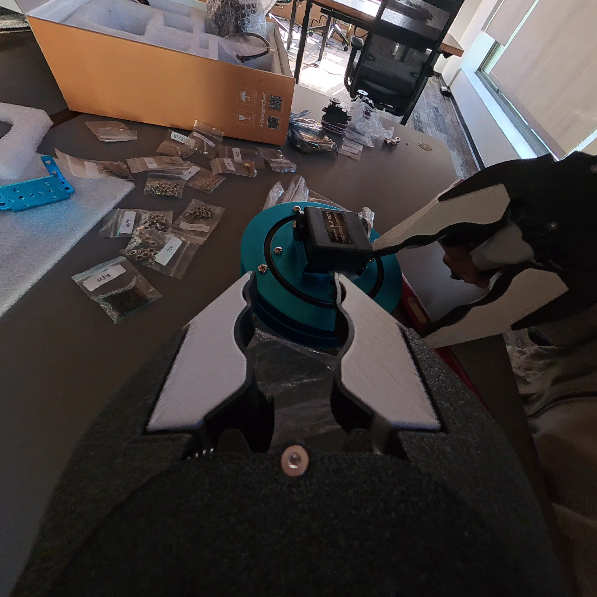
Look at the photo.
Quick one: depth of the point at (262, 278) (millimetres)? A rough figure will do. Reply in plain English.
158 mm.

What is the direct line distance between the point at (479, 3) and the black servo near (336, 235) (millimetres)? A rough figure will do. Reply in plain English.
Roughly 6336 mm in a straight line.

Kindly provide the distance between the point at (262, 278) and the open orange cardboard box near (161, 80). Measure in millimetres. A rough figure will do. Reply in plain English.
It's about 334 mm.

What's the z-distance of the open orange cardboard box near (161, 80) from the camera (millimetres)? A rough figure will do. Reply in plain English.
About 312 mm.

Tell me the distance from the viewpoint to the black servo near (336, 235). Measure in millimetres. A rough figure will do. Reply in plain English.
156 mm from the camera.

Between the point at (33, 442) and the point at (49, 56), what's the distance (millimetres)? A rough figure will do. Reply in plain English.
402 mm or so.

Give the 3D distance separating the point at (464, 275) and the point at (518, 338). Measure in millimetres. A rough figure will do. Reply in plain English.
That's roughly 136 mm.

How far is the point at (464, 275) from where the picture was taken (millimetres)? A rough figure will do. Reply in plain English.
232 mm or so.

